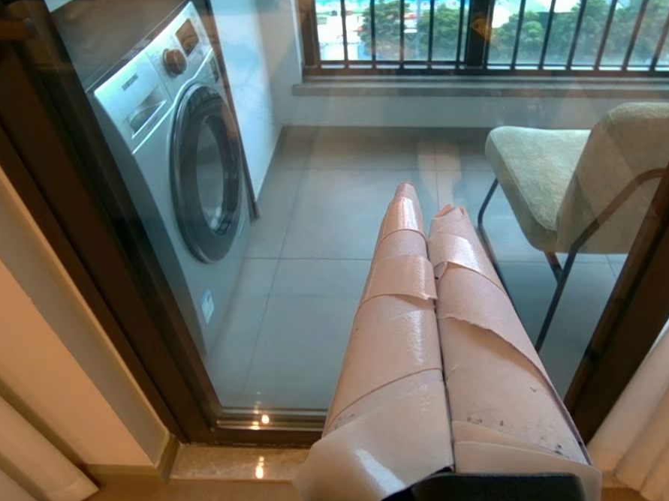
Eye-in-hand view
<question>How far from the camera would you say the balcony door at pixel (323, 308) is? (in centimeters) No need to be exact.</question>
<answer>98 cm</answer>
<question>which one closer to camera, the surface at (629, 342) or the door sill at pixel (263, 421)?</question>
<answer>the surface at (629, 342)</answer>
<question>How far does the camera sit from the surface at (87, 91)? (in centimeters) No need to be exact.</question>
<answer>68 cm</answer>
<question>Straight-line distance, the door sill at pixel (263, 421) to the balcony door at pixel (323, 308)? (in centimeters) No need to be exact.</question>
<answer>45 cm</answer>
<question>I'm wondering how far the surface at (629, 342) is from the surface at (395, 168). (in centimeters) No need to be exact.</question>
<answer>53 cm</answer>
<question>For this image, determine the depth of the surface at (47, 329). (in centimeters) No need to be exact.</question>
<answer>83 cm</answer>
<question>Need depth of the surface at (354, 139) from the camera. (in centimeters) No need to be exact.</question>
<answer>72 cm</answer>
